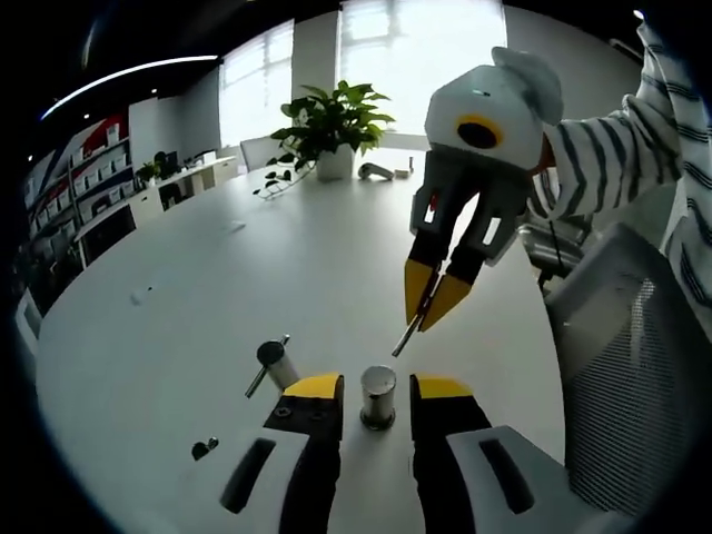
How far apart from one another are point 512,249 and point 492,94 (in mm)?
362

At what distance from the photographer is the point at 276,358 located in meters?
0.129

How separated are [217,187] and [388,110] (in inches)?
77.11

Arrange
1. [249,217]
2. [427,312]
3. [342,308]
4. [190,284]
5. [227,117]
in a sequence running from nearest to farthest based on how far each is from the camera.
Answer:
[427,312] < [342,308] < [190,284] < [249,217] < [227,117]

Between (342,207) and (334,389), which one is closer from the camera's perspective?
(334,389)

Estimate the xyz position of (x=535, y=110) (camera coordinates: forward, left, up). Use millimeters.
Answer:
(86, -93, 92)

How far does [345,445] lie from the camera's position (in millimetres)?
138

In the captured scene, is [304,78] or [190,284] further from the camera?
[304,78]

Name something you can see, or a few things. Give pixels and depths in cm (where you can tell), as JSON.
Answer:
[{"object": "short silver metal pin", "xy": [406, 336]}, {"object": "thin fitted cotter pin", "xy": [258, 382], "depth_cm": 11.9}]

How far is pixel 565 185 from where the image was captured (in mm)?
150

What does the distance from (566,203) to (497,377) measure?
176mm

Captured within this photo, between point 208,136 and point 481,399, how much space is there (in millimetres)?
4968

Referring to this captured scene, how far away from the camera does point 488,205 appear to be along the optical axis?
0.143 m

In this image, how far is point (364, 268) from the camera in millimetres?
325

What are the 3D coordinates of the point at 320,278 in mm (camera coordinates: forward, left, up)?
(305, 68, -10)

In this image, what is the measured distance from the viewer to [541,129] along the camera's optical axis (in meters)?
0.093

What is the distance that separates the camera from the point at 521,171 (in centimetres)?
11.8

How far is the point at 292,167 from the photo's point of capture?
101.5cm
